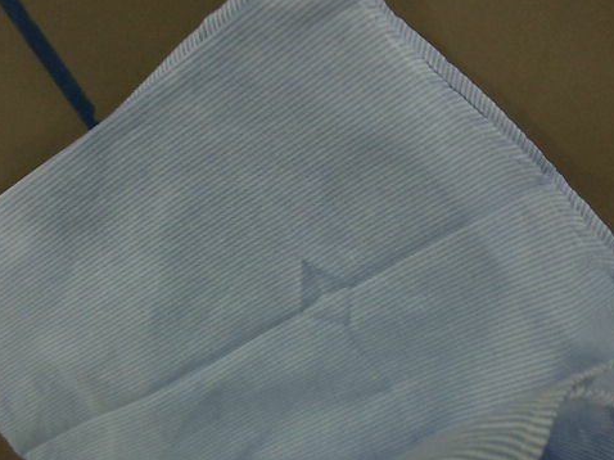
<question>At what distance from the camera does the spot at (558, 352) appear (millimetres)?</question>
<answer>283 millimetres</answer>
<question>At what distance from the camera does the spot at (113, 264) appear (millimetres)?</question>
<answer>304 millimetres</answer>
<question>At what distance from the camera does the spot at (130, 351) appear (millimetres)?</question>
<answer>314 millimetres</answer>
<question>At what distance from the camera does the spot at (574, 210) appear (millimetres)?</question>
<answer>264 millimetres</answer>
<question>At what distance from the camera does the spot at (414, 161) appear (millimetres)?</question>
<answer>271 millimetres</answer>
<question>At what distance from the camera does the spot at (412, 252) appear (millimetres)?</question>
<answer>284 millimetres</answer>
